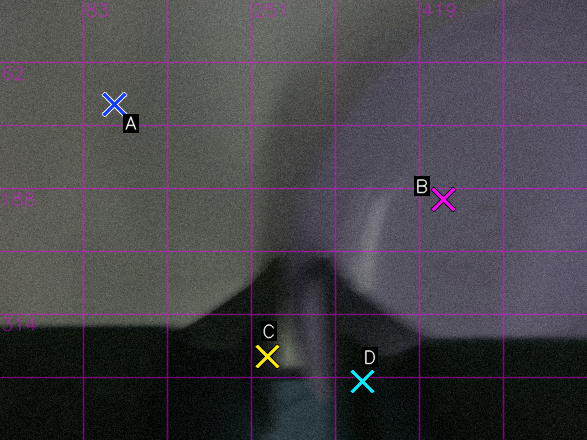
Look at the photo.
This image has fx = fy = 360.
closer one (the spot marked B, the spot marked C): The spot marked C
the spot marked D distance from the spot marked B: 11.1cm
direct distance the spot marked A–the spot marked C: 9.5cm
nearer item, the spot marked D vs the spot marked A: The spot marked D
